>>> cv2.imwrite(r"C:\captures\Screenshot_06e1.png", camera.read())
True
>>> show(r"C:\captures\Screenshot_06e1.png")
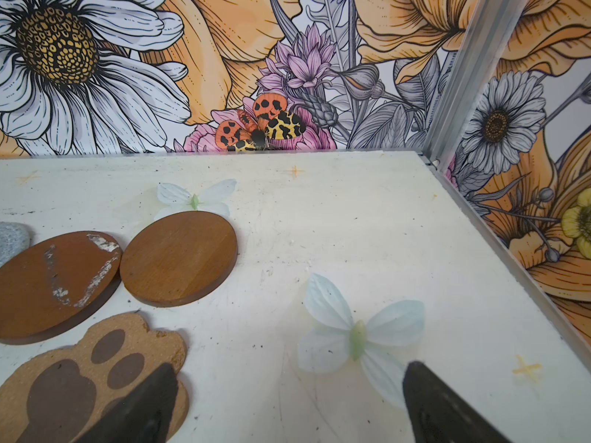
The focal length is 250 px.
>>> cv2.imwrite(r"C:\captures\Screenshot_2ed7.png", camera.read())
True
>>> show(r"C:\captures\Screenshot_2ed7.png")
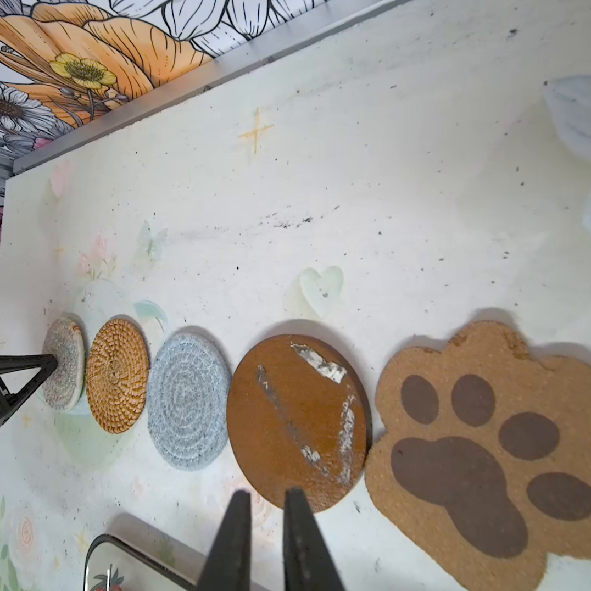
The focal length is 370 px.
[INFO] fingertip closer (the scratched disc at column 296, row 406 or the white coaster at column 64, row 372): the scratched disc
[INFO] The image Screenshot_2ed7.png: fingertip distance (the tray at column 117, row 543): 31.9 centimeters
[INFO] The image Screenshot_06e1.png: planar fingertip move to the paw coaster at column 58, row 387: left 16.0 centimeters and down 7.7 centimeters
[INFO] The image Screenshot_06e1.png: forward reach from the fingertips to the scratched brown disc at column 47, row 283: 12.0 centimeters
